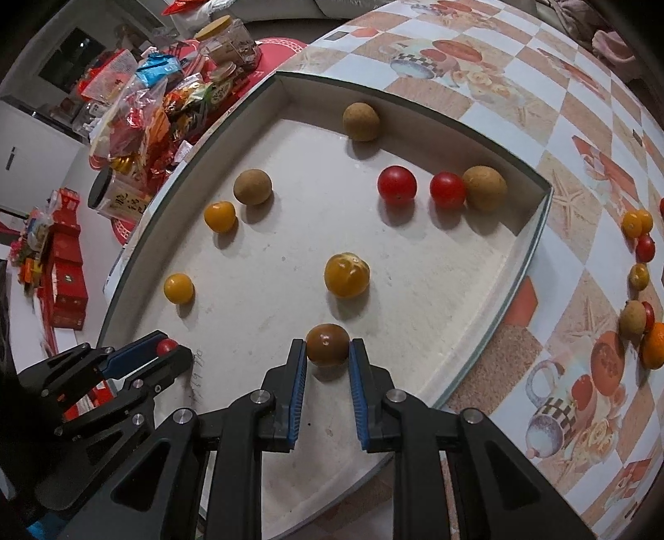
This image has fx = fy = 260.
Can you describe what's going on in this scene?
A black gripper is reaching into a shallow tray that holds small round items in red, yellow and brown, some of which look like cherry tomatoes. The tray sits on a table with a checked, patterned covering, and more round items lie on the cloth to the right. A pile of colourful packets and some jars can be seen at the upper left.
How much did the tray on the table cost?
I can't tell what the tray cost from a photo.
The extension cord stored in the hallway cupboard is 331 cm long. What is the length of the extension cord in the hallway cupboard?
331 cm
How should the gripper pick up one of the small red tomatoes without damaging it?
Close the fingers slowly around its sides with a light grip, since it could be squashed easily.
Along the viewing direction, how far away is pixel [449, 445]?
5.8 centimeters
